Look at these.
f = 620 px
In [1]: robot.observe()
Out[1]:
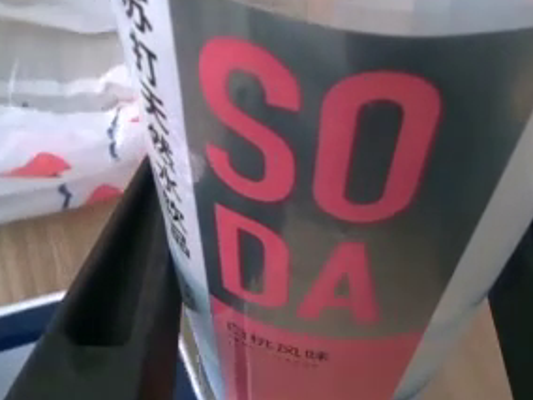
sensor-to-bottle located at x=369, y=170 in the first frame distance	6.1 cm
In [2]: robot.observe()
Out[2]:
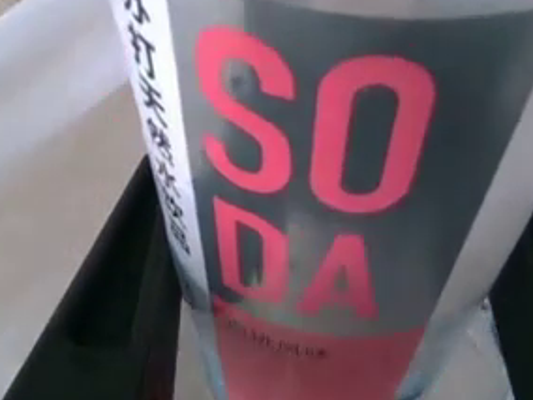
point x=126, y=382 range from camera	7.4 cm
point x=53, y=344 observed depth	7.8 cm
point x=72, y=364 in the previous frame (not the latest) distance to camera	7.5 cm
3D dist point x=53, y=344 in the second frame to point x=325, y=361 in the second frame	3.9 cm
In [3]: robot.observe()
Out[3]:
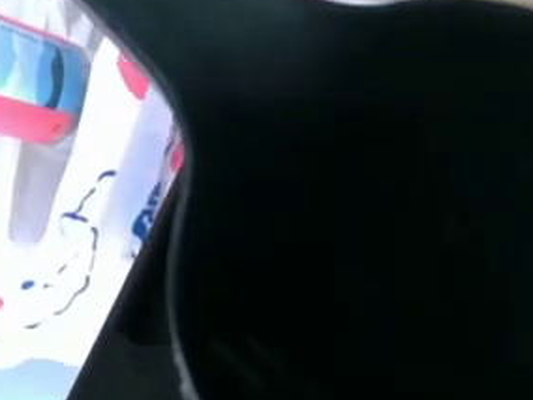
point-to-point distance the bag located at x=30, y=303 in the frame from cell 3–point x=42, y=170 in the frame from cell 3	14.1 cm
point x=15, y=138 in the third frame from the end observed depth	20.9 cm
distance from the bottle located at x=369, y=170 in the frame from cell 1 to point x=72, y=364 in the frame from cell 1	4.3 cm
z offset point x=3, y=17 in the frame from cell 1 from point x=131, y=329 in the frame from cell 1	23.1 cm
